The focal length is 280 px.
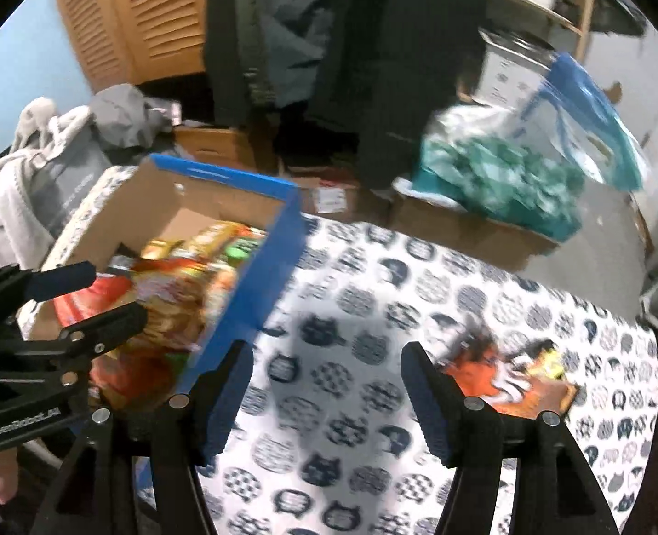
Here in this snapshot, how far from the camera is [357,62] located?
435mm

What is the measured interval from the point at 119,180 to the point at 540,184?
753mm

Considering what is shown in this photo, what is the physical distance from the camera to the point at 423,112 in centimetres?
35.5

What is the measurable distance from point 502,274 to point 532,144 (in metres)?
0.302

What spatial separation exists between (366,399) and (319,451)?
0.224 ft

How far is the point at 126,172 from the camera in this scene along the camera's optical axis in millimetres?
443

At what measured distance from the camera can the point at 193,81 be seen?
689 mm

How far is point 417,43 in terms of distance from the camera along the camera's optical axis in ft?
0.932

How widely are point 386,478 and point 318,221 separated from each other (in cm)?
30.3

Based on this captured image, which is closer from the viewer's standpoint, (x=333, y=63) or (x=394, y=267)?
(x=394, y=267)

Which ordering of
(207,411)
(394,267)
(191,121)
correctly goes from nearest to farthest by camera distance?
1. (207,411)
2. (394,267)
3. (191,121)

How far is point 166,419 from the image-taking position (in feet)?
0.206

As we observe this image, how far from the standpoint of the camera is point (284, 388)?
254mm

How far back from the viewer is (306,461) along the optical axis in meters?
0.218

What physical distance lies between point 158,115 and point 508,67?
0.941m

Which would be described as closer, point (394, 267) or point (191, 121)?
point (394, 267)

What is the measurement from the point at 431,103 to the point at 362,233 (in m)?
0.231

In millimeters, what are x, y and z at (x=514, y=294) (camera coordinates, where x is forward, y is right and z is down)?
(289, 224, 31)

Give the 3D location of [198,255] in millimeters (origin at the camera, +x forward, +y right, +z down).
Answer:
(281, -139, -13)

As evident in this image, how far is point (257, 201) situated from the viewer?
0.286 meters

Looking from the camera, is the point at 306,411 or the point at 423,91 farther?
the point at 423,91

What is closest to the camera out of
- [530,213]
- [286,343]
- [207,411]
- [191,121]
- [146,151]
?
[207,411]

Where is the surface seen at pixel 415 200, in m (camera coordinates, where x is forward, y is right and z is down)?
(0.470, 0.150, -0.117)
